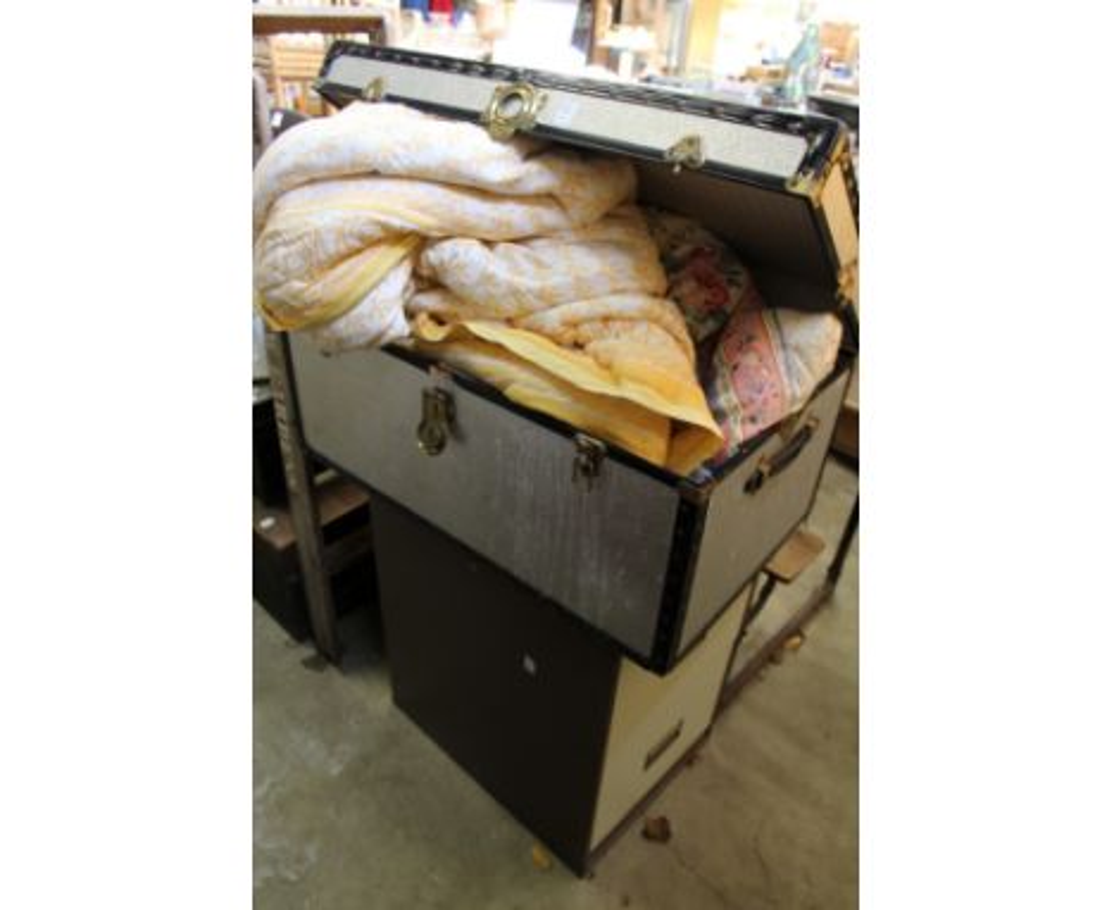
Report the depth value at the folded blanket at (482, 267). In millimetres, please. ~1034 mm
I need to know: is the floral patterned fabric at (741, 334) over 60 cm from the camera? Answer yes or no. yes
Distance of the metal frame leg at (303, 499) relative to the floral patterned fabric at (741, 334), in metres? ~0.935 m
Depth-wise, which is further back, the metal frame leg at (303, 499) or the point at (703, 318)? the metal frame leg at (303, 499)
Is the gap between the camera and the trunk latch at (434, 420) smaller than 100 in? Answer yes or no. yes
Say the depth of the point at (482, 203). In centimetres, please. ~104.2 cm
